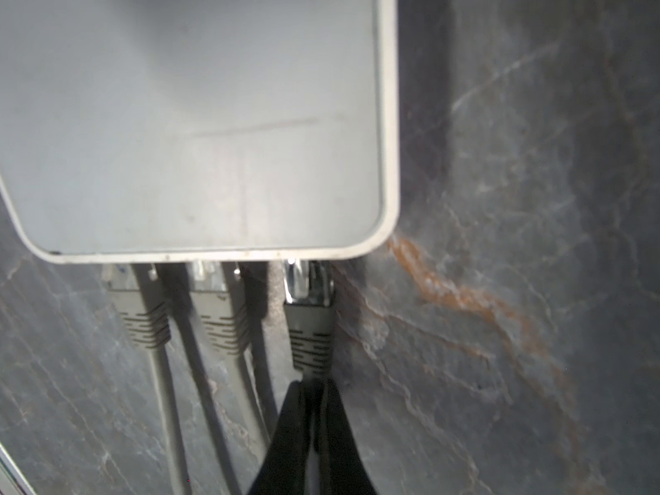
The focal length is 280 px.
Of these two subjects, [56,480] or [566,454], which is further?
[56,480]

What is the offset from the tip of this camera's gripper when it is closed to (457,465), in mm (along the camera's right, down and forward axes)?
(51, 22, 5)

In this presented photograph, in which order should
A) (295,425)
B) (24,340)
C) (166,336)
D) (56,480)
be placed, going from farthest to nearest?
(56,480) > (24,340) > (166,336) > (295,425)

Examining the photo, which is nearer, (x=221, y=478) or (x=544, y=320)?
(x=544, y=320)

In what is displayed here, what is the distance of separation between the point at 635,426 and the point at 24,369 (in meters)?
0.24

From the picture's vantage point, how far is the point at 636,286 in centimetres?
7.3

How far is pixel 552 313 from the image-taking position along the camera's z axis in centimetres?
7.8

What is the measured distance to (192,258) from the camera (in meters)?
0.07

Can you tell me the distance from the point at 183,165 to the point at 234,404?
0.09 m

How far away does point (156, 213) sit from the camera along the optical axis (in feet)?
0.21

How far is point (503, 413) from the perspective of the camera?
0.299 ft

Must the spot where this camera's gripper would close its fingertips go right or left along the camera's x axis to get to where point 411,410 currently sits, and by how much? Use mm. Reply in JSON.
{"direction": "right", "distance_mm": 35}

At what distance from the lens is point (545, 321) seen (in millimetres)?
79

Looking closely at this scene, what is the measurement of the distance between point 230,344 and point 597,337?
0.10m

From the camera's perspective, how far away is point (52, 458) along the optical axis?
154 mm

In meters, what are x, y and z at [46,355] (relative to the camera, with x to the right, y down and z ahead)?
(-0.135, 0.048, 0.124)

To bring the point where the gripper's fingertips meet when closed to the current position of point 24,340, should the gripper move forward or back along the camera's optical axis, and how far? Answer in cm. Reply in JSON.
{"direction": "forward", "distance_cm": 2.8}

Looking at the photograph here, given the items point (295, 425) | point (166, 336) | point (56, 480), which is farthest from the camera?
point (56, 480)

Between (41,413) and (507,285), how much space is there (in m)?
0.23

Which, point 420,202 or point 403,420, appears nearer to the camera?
point 420,202

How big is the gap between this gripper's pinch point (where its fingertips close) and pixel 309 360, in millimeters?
21

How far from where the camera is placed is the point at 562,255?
2.88 inches

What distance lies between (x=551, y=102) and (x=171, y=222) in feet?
0.29

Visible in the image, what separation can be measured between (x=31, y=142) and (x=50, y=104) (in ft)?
0.04

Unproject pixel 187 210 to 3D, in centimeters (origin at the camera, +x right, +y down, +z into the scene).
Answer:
(-3.4, -0.8, 6.3)

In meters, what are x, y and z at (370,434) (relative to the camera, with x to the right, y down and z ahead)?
(0.014, 0.063, 0.103)

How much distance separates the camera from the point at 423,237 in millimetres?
77
